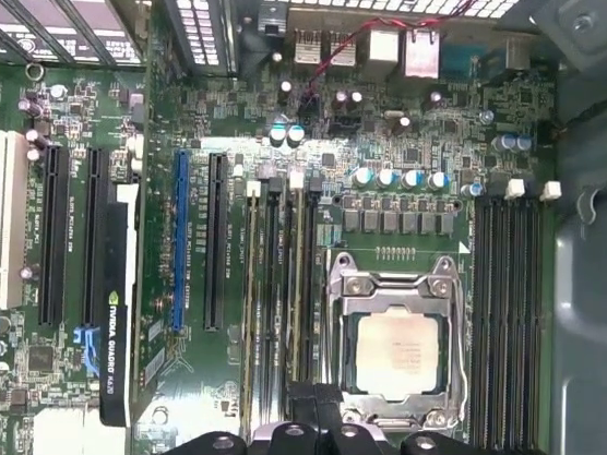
The spot at pixel (556, 383) has a depth from the camera of 24 centimetres.
The silver processor @ (399, 351) has a depth from the camera of 23 centimetres.
The spot at pixel (418, 285) has a depth from the camera of 23 centimetres.
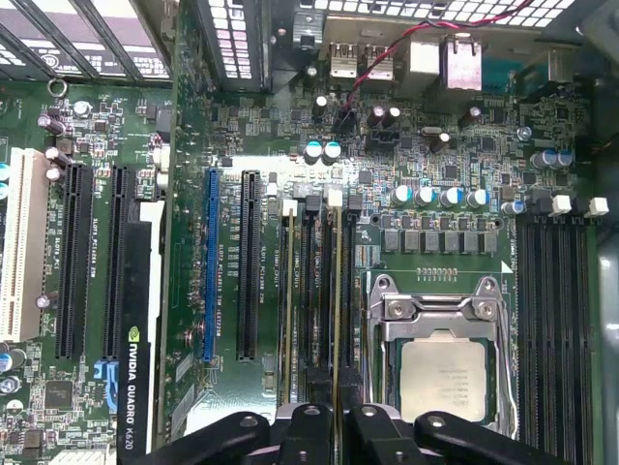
The motherboard @ (445, 174) has a depth from the camera of 20 centimetres.
The silver processor @ (444, 381) has a depth from the camera of 19 centimetres.
The spot at pixel (325, 223) has a depth from the camera of 19 centimetres.
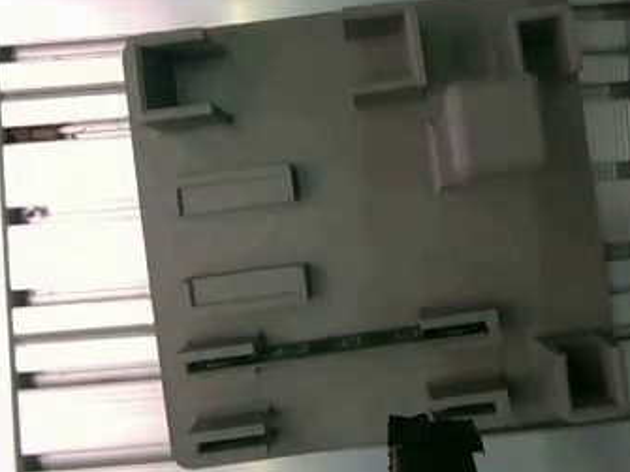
The grey tray @ (371, 215) has a depth from the camera of 36 centimetres.
The spot at pixel (531, 200) has a depth from the camera of 35 centimetres.
The spot at pixel (284, 181) has a depth from the camera of 35 centimetres.
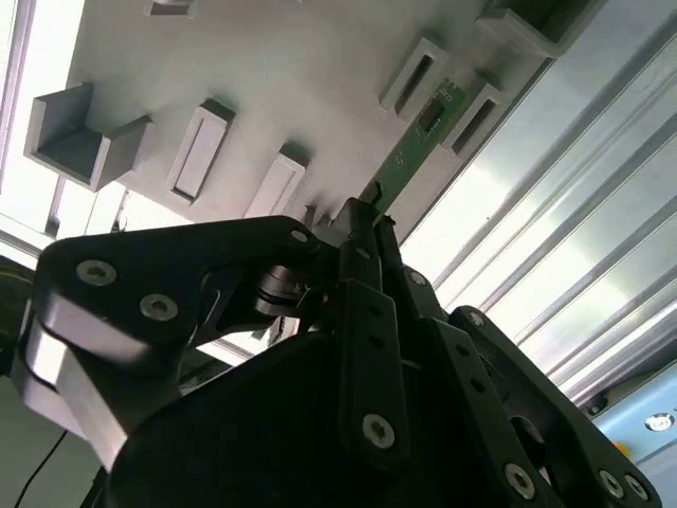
The spot at pixel (80, 264) has a depth from the camera of 7 centimetres.
The thin green board @ (418, 148) has a depth from the camera of 16 centimetres.
The spot at pixel (269, 196) has a depth from the camera of 24 centimetres.
